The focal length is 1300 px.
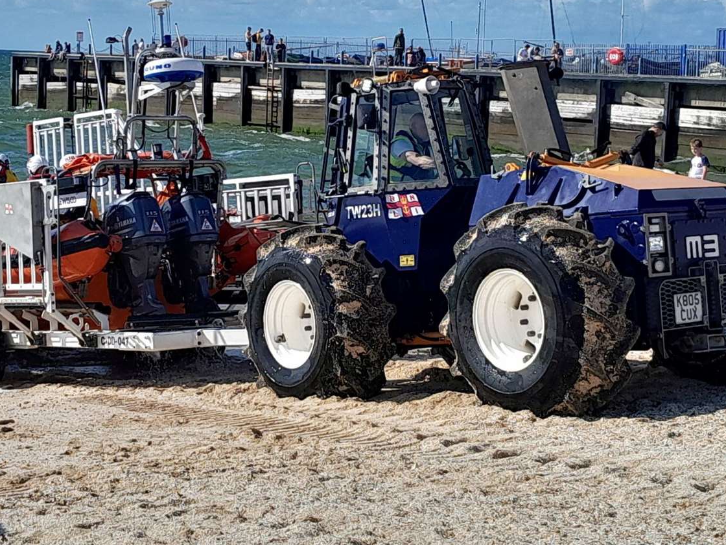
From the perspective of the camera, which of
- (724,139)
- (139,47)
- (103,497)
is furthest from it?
(724,139)

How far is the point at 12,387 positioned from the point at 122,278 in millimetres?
1652

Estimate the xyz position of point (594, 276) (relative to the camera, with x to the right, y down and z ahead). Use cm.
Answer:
(138, 2, 777)

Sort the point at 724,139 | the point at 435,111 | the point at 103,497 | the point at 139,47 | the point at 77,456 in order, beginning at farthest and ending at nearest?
the point at 724,139 → the point at 139,47 → the point at 435,111 → the point at 77,456 → the point at 103,497

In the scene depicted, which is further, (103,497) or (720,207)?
(720,207)

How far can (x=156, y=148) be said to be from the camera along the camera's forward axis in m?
12.5

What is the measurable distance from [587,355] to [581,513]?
6.03 feet

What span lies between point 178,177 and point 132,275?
117cm

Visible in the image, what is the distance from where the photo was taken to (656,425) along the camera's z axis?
7838 mm

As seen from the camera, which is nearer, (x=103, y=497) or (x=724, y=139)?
(x=103, y=497)

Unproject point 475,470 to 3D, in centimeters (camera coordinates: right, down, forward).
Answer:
(60, 105, 697)

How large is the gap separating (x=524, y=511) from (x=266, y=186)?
8.78 m

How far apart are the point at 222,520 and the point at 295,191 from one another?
8.25 m

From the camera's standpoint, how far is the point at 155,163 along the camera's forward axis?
11.7 m

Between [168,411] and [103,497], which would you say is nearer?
[103,497]

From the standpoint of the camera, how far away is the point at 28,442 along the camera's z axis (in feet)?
27.8

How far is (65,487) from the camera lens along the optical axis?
687 cm

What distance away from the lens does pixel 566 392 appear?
7.97m

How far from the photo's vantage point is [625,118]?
35.2 meters

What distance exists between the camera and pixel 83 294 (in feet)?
37.2

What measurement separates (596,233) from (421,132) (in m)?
1.70

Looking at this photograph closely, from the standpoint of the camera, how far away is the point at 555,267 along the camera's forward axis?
25.7ft

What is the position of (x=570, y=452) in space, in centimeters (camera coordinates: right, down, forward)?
(115, 100, 724)
